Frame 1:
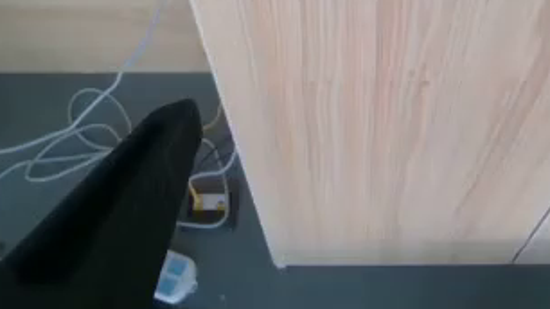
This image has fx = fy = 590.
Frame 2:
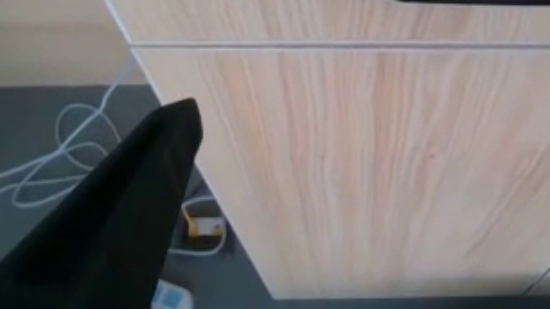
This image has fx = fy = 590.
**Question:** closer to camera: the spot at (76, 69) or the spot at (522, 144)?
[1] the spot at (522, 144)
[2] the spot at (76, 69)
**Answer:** [1] the spot at (522, 144)

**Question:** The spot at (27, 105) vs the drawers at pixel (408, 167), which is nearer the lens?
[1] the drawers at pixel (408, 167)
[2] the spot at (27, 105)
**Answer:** [1] the drawers at pixel (408, 167)

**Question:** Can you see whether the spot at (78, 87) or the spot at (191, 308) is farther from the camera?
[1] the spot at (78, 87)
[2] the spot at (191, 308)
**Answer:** [1] the spot at (78, 87)

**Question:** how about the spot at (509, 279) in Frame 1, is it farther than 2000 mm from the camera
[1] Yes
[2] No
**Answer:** [2] No

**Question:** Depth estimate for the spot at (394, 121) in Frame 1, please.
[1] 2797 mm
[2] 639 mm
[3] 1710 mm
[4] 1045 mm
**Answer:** [2] 639 mm

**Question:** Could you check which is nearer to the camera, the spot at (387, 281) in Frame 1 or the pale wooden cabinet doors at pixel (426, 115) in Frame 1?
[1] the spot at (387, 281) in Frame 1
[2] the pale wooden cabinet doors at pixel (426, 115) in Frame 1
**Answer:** [2] the pale wooden cabinet doors at pixel (426, 115) in Frame 1

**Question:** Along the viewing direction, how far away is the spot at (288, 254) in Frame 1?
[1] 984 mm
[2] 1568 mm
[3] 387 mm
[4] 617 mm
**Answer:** [1] 984 mm

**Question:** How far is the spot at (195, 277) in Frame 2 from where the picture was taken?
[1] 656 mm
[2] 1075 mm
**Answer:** [2] 1075 mm

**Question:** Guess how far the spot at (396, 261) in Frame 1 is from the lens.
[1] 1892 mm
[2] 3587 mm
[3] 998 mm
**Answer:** [3] 998 mm

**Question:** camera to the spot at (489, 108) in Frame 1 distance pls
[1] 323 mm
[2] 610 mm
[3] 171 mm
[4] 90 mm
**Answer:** [2] 610 mm

